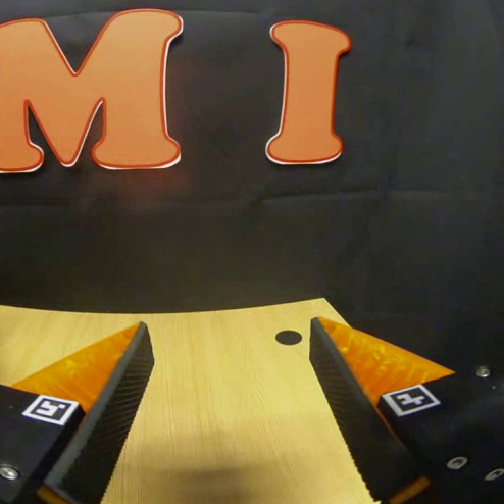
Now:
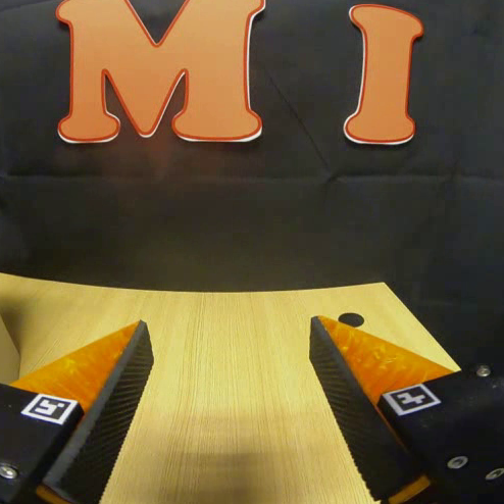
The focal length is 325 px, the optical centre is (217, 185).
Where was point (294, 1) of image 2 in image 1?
[214, 22]
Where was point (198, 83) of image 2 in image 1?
[116, 111]
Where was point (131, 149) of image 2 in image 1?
[55, 178]
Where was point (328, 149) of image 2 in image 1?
[250, 172]
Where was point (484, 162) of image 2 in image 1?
[419, 174]
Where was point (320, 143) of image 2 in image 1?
[242, 166]
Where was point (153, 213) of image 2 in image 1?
[81, 240]
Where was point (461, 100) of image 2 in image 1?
[393, 114]
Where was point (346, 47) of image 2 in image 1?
[268, 67]
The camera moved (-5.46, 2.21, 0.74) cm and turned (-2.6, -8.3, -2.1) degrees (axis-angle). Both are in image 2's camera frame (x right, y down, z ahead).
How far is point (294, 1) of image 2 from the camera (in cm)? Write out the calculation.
Match in image 1: (214, 22)
Lens distortion: too large to triangulate
Depth ≈ 45.4 cm
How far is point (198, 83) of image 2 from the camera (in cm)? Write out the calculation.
Match in image 1: (116, 111)
Lens distortion: too large to triangulate
Depth ≈ 49.8 cm
